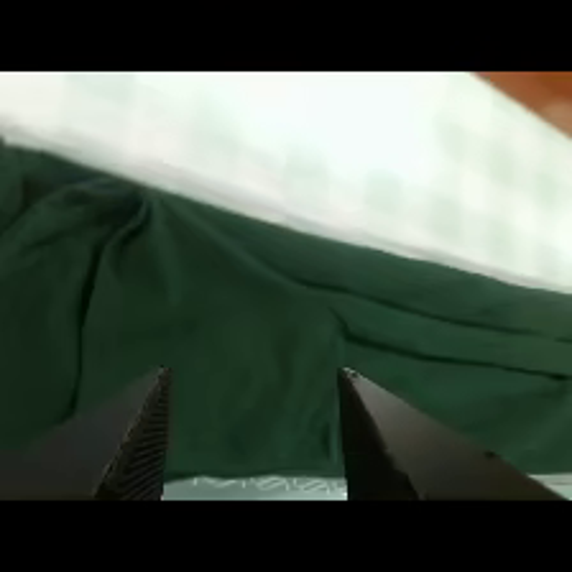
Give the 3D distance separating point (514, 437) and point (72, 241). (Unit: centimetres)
roughly 41.1 centimetres

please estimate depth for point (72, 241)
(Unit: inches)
Around 12.9 inches.

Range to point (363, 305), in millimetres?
It's about 450 millimetres away.

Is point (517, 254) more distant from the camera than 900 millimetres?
no

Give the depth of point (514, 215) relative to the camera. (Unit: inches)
22.6 inches, roughly.

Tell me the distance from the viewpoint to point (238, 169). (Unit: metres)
The camera is 0.402 metres from point (238, 169).

